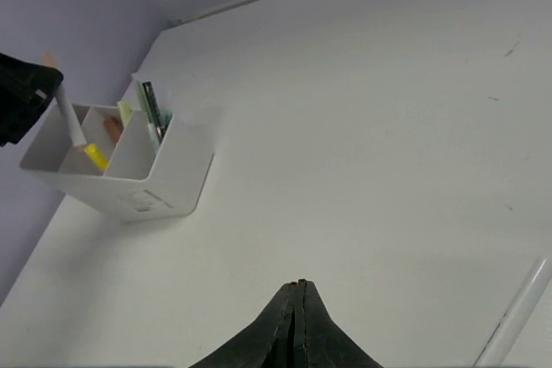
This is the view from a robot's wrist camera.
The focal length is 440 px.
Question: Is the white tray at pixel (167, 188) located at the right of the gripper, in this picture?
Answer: no

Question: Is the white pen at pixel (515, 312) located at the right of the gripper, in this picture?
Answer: yes

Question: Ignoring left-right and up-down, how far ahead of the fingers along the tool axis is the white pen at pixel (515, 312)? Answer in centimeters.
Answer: 6 cm

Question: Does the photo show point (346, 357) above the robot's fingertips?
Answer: no

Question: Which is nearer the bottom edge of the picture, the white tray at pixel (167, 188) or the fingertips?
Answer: the fingertips

